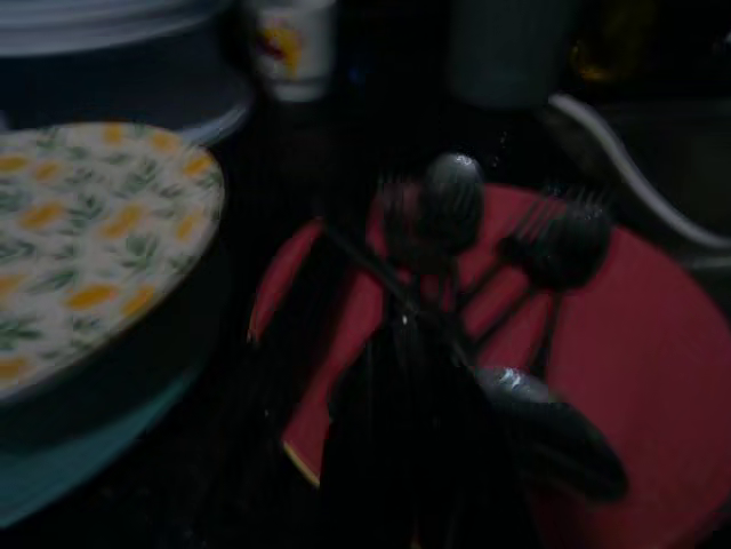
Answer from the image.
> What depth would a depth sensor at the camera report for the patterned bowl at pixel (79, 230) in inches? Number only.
8.1
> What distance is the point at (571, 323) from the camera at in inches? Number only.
9.0
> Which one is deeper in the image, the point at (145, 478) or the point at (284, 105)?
point at (284, 105)
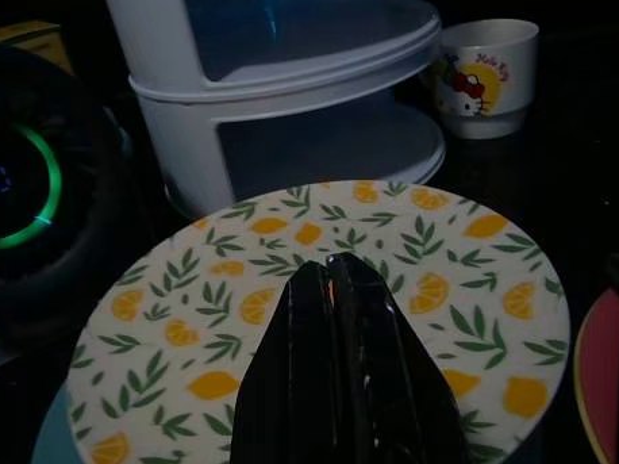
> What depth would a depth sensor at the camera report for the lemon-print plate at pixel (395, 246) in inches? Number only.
10.0
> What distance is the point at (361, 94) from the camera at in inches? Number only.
13.3
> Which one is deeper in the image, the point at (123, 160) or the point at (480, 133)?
point at (480, 133)
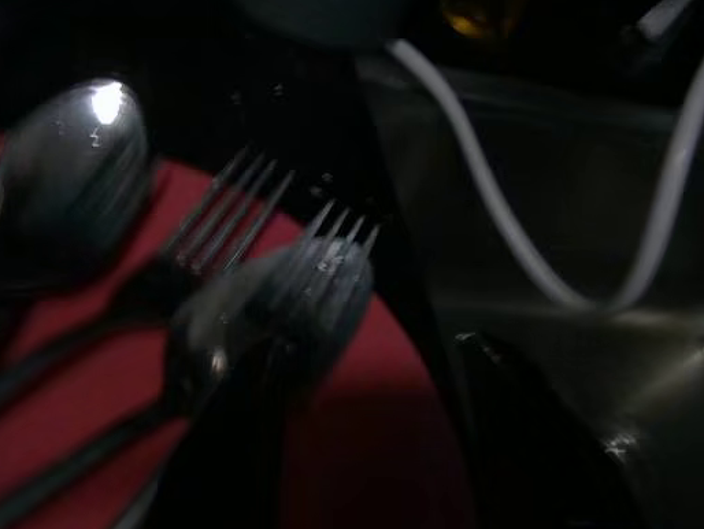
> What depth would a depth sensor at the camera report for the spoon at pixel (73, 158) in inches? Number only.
5.7
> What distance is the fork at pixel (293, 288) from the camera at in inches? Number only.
5.8
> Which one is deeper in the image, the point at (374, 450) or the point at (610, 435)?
point at (610, 435)
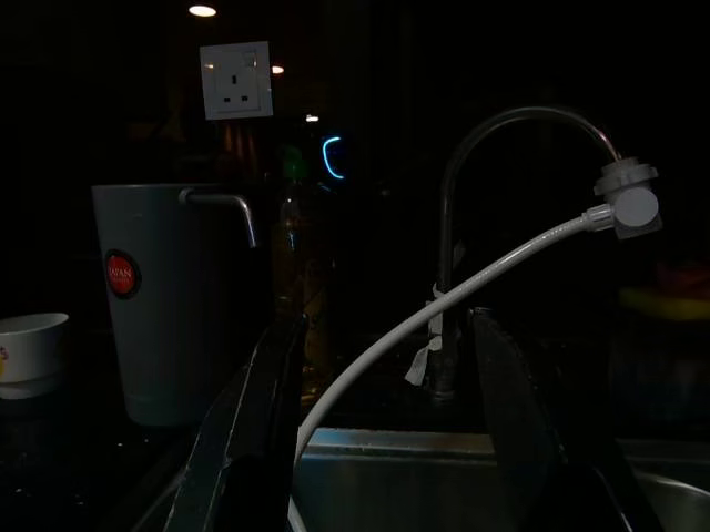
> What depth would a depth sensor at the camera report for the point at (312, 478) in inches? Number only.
17.6
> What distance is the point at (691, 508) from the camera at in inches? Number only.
15.4
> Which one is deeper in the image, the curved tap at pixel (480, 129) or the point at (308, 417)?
curved tap at pixel (480, 129)
